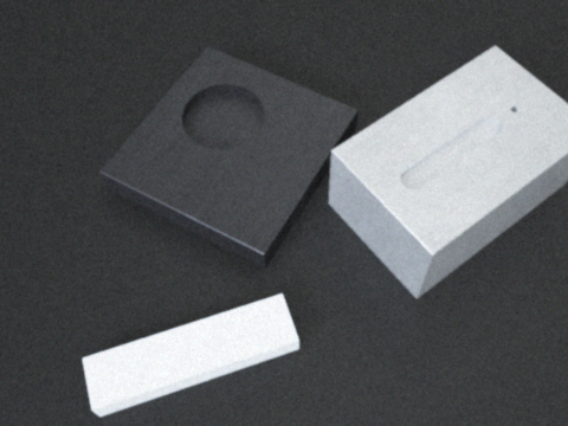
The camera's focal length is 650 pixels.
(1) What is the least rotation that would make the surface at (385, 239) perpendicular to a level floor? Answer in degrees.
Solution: 0°
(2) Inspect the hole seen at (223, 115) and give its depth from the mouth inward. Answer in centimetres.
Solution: 0.8 centimetres
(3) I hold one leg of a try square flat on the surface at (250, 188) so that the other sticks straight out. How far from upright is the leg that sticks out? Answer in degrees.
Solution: 0°
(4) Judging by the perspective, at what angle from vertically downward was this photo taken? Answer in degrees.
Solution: 30°
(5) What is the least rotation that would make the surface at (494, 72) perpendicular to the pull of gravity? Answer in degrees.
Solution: 0°
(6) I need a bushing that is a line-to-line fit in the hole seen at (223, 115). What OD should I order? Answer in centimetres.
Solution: 5.4 centimetres
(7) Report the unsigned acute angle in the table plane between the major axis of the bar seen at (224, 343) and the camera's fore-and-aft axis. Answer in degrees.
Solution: 75°
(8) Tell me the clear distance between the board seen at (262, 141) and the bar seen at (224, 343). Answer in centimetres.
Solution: 2.5 centimetres
